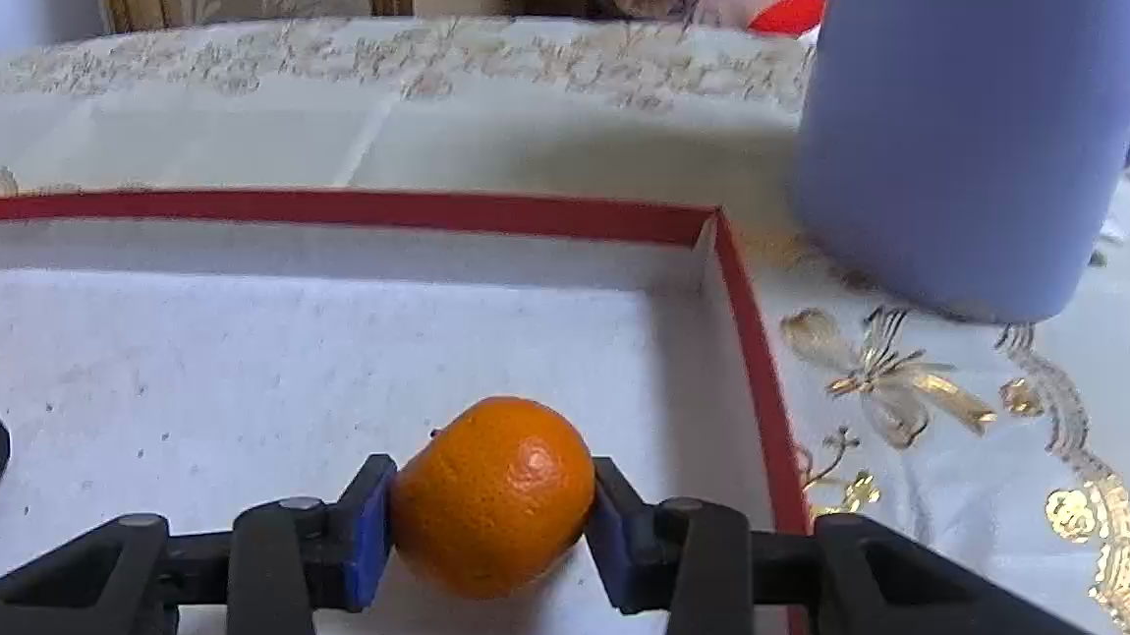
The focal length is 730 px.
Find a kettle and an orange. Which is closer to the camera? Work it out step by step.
Kettle: pixel (992, 5), depth: about 19.0 cm
Orange: pixel (493, 496), depth: about 11.4 cm
Compare the depths: 11.4 < 19.0
Answer: orange
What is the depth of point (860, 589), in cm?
6.9
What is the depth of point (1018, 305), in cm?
23.4
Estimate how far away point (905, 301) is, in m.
0.250
